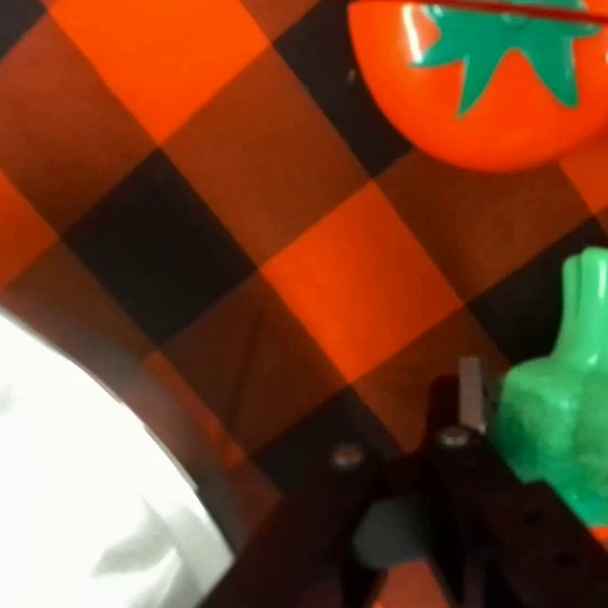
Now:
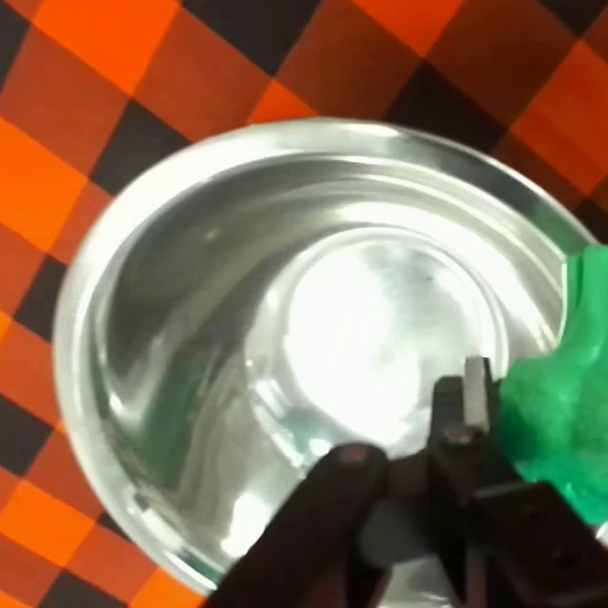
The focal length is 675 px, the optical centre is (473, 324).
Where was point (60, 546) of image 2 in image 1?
out of view
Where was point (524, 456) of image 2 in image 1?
moved
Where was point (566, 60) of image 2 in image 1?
[347, 202]
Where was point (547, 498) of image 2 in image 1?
on the gripper
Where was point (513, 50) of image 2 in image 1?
[278, 169]
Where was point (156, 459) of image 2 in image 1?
out of view
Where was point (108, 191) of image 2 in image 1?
out of view
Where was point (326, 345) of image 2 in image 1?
out of view
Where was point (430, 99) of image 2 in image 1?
[157, 201]
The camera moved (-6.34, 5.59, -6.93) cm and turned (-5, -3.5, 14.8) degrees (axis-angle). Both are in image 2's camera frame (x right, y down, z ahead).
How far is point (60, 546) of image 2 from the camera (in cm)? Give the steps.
Same point in image 1: out of view, so can't triangulate
Depth ≈ 34.8 cm
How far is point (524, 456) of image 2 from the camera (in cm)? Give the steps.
Same point in image 1: it moved, so can't triangulate
Depth ≈ 14.1 cm
